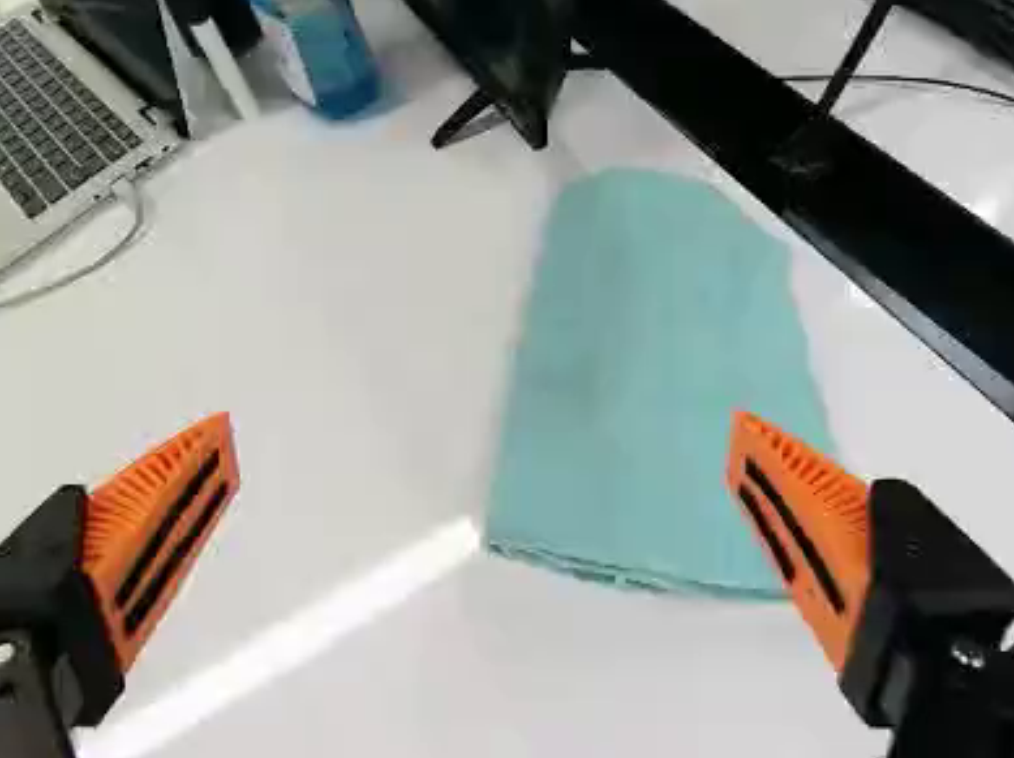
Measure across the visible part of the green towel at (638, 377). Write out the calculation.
Physical size ≈ 16.5 cm
Opposite edges: (516, 355), (821, 411)
Size in the image = √((821 − 516)² + (411 − 355)²) = 310 px
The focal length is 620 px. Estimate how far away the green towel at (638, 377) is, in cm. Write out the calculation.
Depth = focal length × physical size ÷ size in the image = 620 × 16.5 ÷ 310 = 33.0 cm
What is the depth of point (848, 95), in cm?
45.1
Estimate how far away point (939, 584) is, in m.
0.104
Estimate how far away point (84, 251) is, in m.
0.464
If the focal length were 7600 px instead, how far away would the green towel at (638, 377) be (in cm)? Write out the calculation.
Depth = focal length × physical size ÷ size in the image = 7600 × 16.5 ÷ 310 = 404.5 cm
